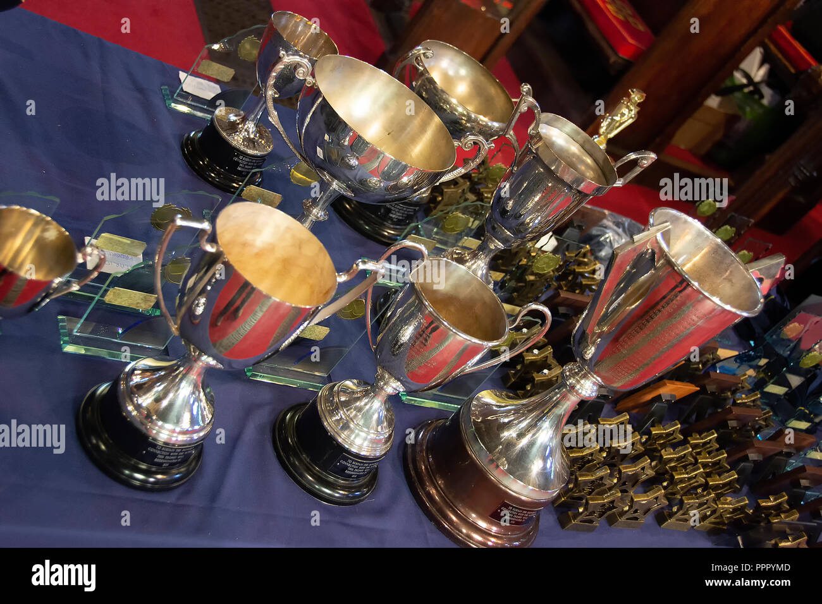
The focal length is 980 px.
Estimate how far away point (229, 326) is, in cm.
66.7
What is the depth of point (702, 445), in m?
1.072
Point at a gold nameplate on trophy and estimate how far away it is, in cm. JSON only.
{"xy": [130, 298], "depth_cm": 78.6}
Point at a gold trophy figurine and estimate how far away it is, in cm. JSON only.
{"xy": [619, 117], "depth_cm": 107.1}
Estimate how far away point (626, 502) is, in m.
0.959
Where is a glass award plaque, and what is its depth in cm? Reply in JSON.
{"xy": [130, 278], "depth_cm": 78.0}
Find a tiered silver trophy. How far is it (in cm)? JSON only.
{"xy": [609, 351], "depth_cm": 80.7}
